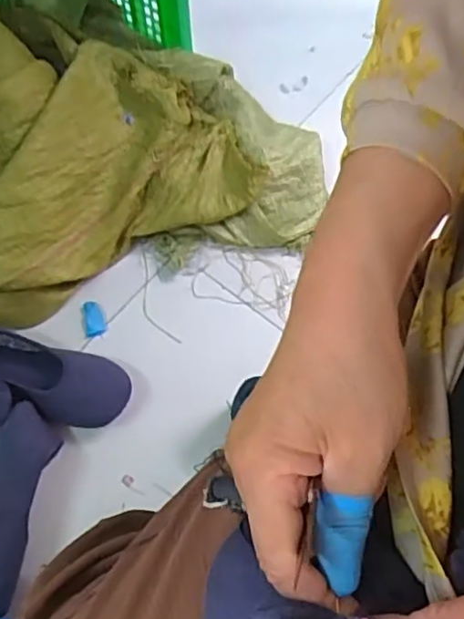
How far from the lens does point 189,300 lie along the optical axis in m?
0.912

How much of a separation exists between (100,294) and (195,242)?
157 mm

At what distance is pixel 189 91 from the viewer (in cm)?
96.0

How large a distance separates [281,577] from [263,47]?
1.026 metres

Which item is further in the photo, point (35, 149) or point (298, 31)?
point (298, 31)

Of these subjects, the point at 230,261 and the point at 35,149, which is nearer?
the point at 35,149

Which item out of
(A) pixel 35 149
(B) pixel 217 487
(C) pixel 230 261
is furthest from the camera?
(C) pixel 230 261

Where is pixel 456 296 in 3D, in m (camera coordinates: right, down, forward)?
(0.112, -0.005, 0.321)

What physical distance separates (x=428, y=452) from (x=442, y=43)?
178 mm

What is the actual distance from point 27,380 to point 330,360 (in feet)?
2.092

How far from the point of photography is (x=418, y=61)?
0.937 ft

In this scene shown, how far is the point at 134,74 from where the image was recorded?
0.928 m

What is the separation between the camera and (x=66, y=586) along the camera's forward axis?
0.353 metres

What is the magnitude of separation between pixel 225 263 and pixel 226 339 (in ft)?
0.393

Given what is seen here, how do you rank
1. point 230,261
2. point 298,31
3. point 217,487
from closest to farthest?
point 217,487
point 230,261
point 298,31

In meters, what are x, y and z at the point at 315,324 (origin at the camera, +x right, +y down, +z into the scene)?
(0.033, 0.007, 0.250)

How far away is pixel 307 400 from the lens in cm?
23.5

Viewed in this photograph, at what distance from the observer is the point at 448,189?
0.289m

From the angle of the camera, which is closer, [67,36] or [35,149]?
[35,149]

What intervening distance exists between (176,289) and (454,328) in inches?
25.15

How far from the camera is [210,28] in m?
1.096

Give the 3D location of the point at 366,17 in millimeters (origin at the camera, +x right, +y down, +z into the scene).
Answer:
(226, -482, 1139)

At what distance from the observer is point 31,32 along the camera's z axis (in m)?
0.961
